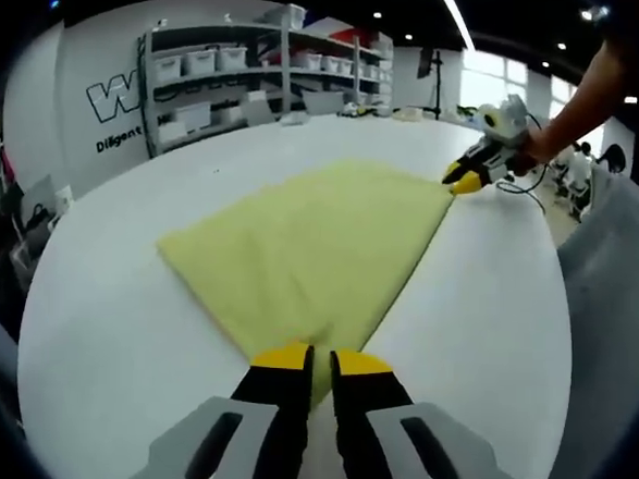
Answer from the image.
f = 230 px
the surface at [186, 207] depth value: 30 cm
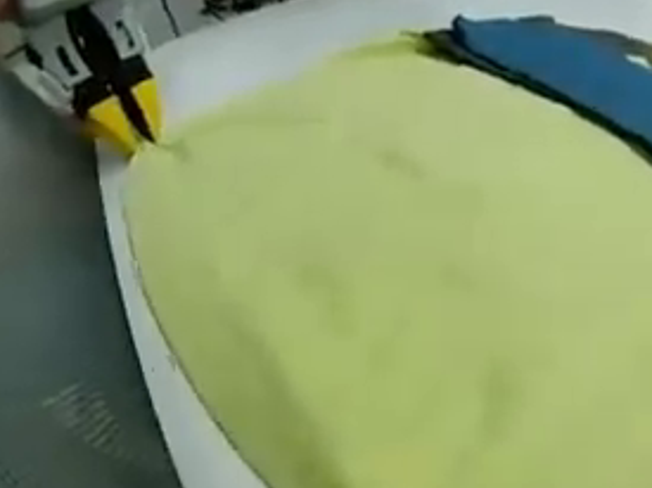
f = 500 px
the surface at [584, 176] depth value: 22 cm
